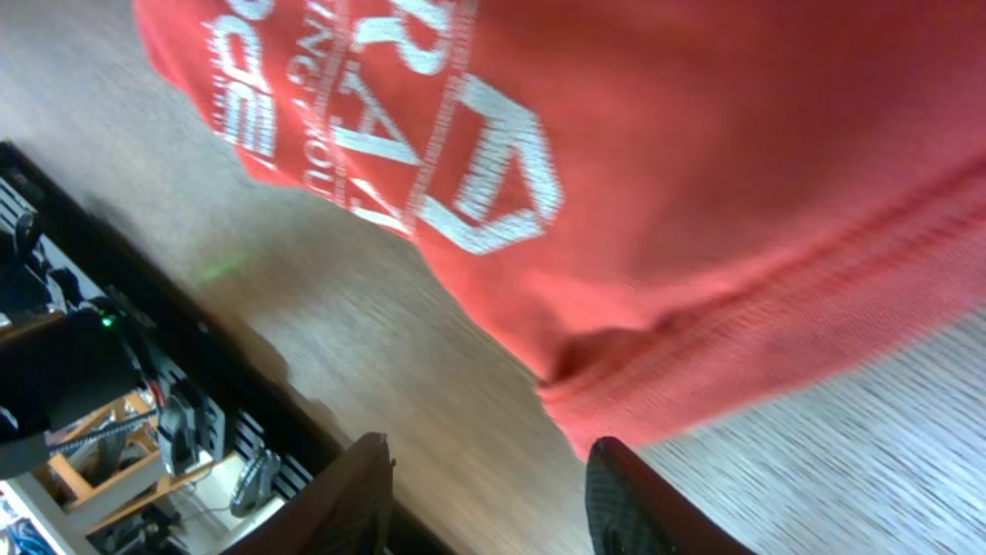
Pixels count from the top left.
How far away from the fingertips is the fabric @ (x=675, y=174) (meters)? 0.092
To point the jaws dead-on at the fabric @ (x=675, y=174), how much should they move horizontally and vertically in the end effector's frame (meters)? 0.051 to the right; 0.039 up
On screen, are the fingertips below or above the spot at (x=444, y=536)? above
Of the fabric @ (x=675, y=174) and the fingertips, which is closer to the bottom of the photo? the fingertips
